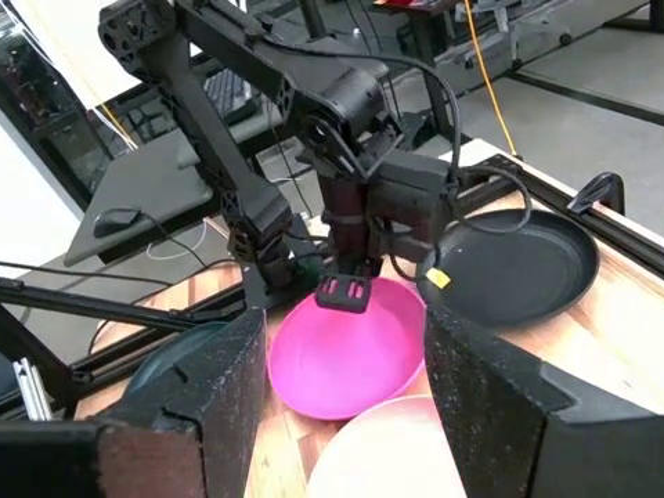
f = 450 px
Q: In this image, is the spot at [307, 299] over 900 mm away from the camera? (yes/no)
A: No.
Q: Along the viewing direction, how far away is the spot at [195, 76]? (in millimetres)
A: Around 491 mm.
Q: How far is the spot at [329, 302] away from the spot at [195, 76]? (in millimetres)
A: ~290 mm
